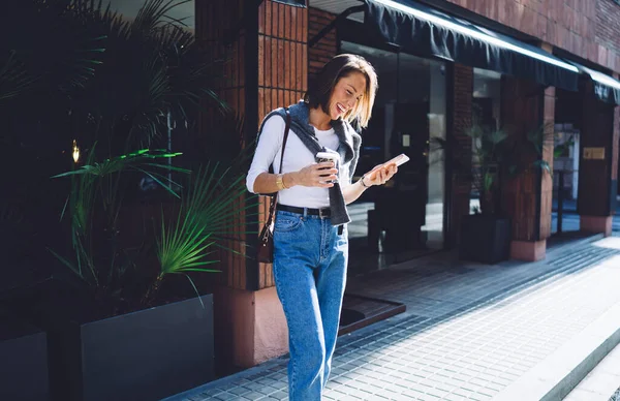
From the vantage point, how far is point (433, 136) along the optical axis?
8.67 m

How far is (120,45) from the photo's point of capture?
3.15m

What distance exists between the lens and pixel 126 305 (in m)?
3.43

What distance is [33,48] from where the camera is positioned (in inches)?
104

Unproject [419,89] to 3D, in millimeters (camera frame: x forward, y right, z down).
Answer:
(8781, 1660, -1691)

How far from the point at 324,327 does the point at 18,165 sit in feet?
5.83

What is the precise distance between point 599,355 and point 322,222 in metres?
3.13

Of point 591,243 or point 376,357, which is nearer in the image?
point 376,357

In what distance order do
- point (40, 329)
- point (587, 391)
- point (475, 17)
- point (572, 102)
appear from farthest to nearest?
point (572, 102) → point (475, 17) → point (587, 391) → point (40, 329)

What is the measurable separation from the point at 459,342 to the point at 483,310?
108 cm

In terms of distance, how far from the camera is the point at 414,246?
880cm

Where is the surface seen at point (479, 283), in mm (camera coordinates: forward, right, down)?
(6656, 1962, 960)

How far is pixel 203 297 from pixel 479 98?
7938mm

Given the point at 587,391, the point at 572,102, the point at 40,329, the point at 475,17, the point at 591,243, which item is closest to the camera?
the point at 40,329

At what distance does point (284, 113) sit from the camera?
246 cm

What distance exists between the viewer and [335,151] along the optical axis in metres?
2.54

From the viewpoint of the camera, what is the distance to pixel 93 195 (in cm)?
354

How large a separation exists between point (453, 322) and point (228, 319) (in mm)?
2033

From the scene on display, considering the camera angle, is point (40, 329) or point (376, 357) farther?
point (376, 357)

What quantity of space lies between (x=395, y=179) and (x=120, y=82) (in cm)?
583

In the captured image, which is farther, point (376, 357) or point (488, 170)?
point (488, 170)

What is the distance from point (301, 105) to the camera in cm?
252

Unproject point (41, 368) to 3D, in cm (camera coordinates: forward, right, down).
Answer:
(287, -133, 84)
